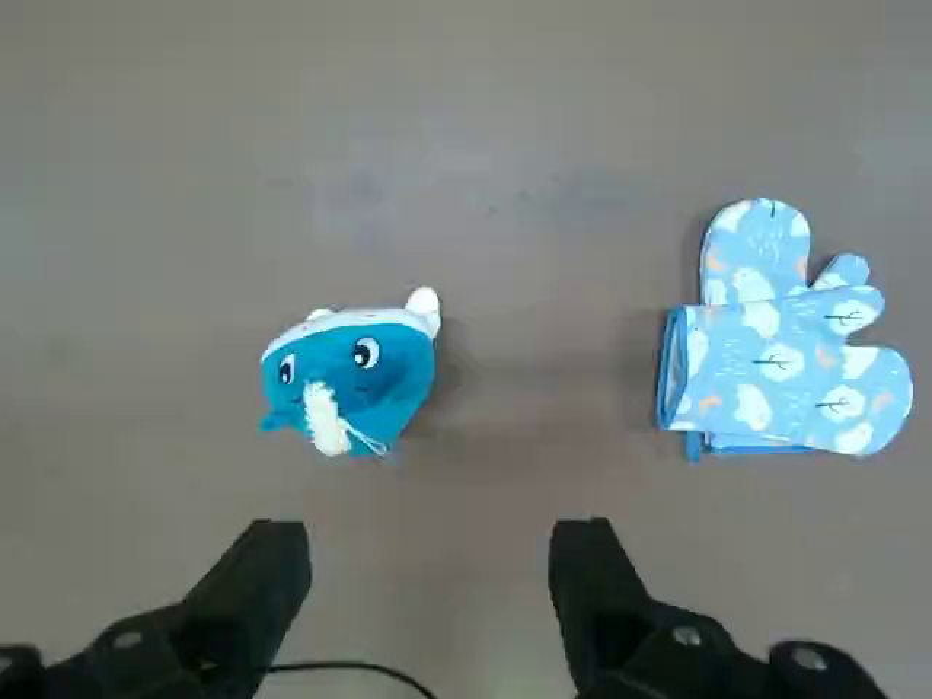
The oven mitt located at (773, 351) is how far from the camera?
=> 55.2 cm
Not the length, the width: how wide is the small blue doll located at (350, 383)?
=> 13.6 cm
